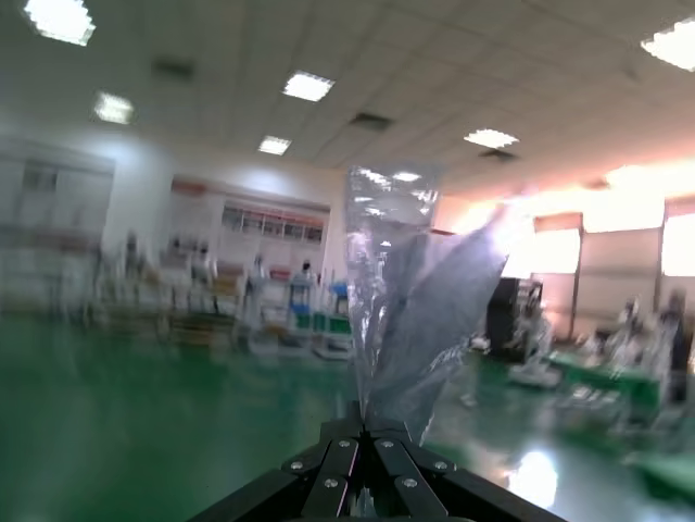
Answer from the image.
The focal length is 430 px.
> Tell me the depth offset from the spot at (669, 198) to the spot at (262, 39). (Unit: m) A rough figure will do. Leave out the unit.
-2.9
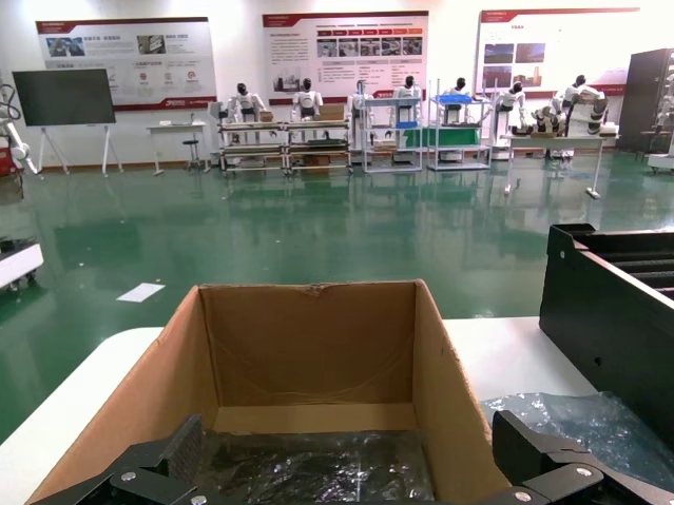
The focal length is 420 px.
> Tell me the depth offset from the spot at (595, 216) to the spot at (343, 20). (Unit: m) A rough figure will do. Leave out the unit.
2.6
